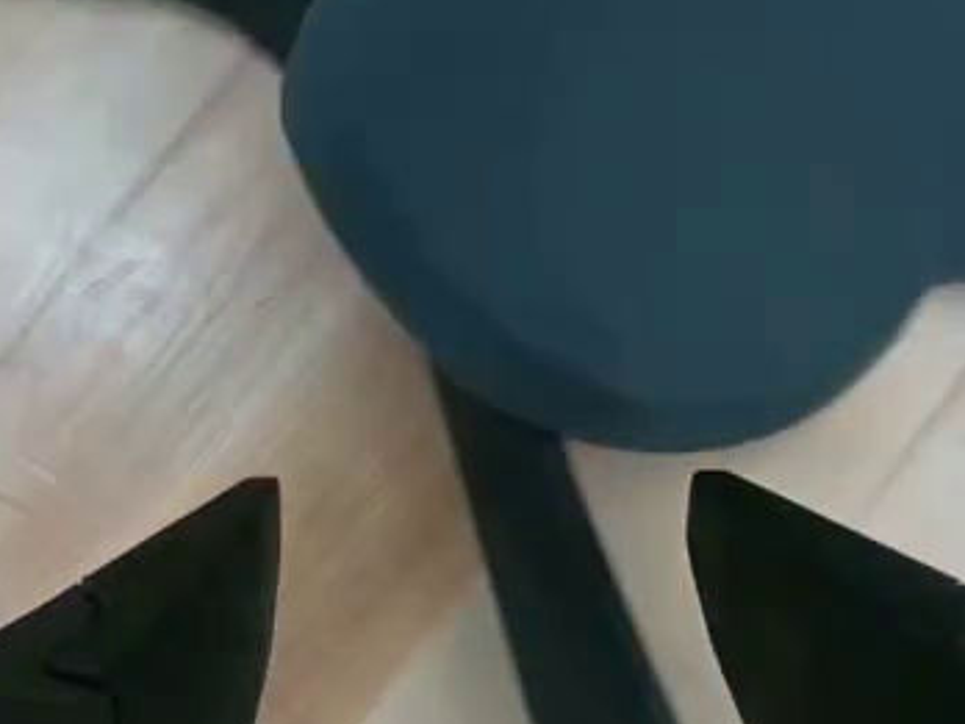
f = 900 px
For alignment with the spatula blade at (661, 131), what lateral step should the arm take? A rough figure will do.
Around 2 cm right.
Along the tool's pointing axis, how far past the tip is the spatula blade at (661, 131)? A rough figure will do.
It's 2 cm.
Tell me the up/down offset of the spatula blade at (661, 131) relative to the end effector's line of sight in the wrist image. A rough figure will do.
Approximately 4 cm up.
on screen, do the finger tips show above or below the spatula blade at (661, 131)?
The finger tips appear below the spatula blade at (661, 131) in the photo.
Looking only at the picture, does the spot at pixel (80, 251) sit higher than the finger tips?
Yes.
